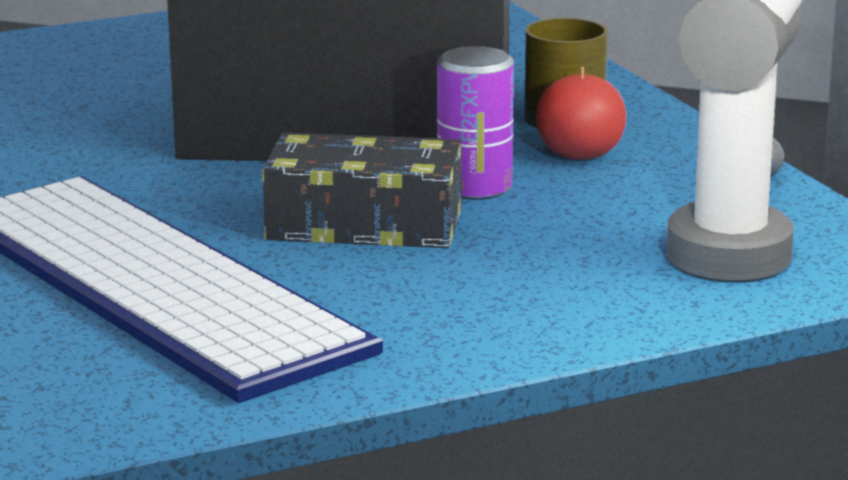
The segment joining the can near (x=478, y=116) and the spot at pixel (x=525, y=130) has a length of 0.20 m.
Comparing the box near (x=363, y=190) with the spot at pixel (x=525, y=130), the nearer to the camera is the box near (x=363, y=190).
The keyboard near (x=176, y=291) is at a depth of 1.70 m.
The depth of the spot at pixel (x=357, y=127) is 1.99 m.
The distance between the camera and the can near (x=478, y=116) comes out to 1.89 m.
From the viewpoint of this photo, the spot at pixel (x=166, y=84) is 2.21 m away.
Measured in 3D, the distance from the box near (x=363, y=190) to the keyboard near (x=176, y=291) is 0.20 m.
